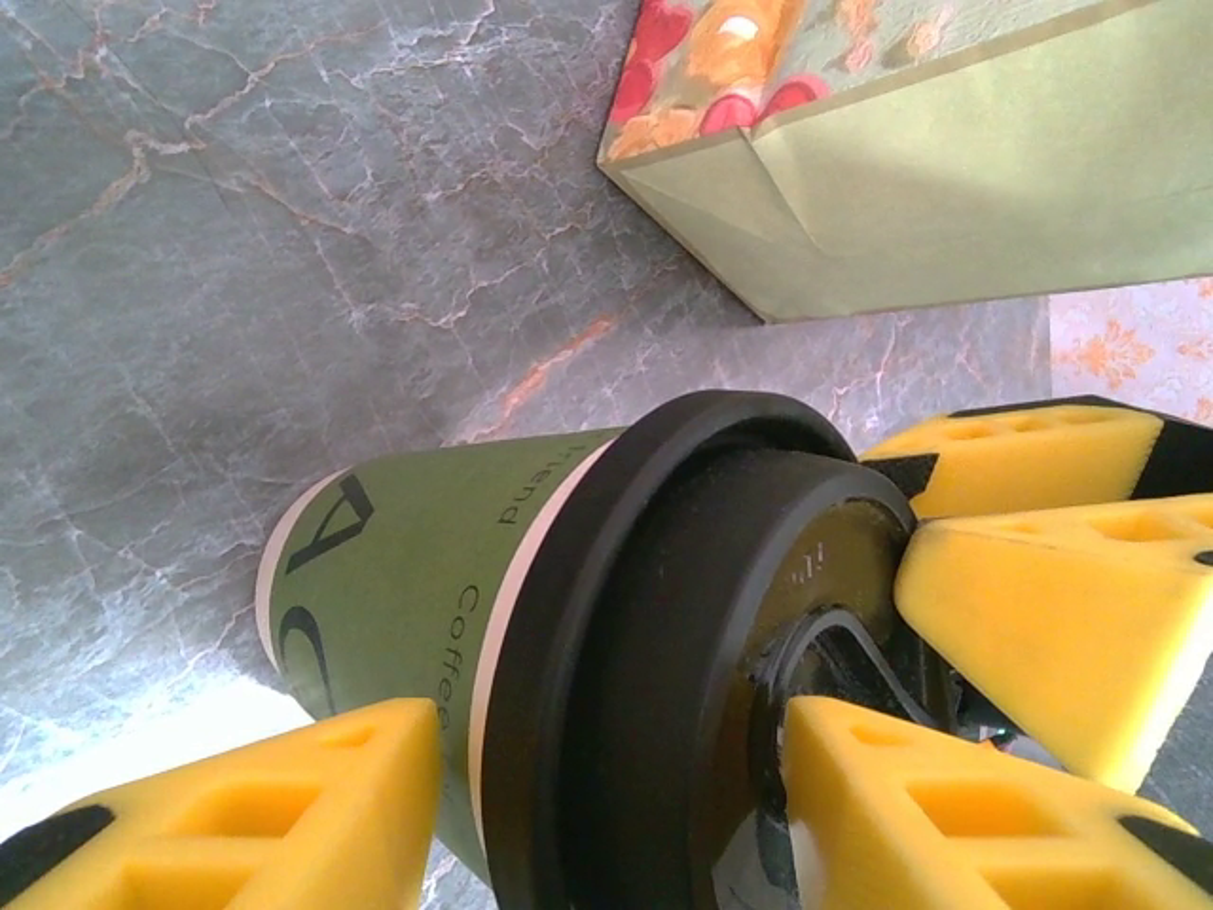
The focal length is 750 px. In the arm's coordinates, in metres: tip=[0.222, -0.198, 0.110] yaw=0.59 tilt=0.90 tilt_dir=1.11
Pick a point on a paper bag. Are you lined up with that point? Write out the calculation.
Paper bag: pixel (853, 156)
Going straight down, the gripper lands at: (606, 732)
Gap right in the picture ≈ 0.119 m
Gap up in the picture ≈ 0.106 m
Picture right, in the arm's axes = (cos(yaw), sin(yaw)) = (cos(0.59), sin(0.59)) = (0.831, 0.556)
Picture up, in the arm's axes = (-sin(yaw), cos(yaw)) = (-0.556, 0.831)
Move = gap right × picture right + gap up × picture up = 0.119 × (0.831, 0.556) + 0.106 × (-0.556, 0.831) = (0.040, 0.154) m
Goal = tip + move = (0.222, -0.198) + (0.040, 0.154) = (0.262, -0.044) m
Length of the move = √(0.040² + 0.154²) = 0.159 m
Lined up (within 0.02 m)? 0.159 ≥ 0.02, so no
